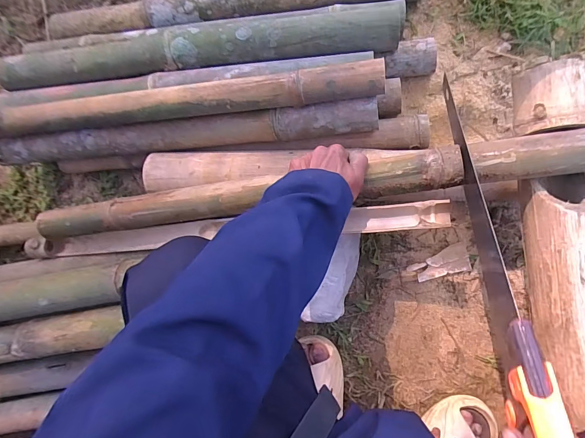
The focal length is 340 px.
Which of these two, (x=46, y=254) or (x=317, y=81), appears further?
(x=46, y=254)

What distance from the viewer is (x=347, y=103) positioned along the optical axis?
509 mm

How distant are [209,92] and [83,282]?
380 mm

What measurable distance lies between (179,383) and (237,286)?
0.092 m

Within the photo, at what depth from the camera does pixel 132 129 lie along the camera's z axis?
579mm

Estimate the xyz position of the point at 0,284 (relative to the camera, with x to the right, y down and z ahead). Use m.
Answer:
(-0.528, 0.119, 0.689)

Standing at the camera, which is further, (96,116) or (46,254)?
(46,254)

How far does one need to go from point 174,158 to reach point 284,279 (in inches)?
13.84

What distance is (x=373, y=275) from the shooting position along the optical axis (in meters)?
0.600

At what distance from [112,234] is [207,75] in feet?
1.067

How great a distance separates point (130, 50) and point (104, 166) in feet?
0.713

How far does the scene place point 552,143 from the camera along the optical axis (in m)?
0.398

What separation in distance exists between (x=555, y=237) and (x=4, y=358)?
90.3cm

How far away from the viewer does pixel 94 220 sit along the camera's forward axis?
0.610m

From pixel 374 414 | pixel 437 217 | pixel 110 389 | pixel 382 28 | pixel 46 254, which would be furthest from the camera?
pixel 46 254

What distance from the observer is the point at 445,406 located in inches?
21.59

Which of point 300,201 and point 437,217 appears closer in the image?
point 300,201

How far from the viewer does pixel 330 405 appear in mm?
390

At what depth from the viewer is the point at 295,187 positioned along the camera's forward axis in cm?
43.1

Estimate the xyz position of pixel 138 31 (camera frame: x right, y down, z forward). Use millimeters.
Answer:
(-266, -328, 635)

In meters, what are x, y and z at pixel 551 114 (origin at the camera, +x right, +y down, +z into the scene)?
(0.329, -0.133, 0.404)

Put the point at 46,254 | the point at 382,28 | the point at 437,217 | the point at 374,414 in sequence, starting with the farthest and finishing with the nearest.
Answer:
the point at 46,254 > the point at 382,28 > the point at 437,217 > the point at 374,414

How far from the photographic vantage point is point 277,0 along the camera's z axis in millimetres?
593
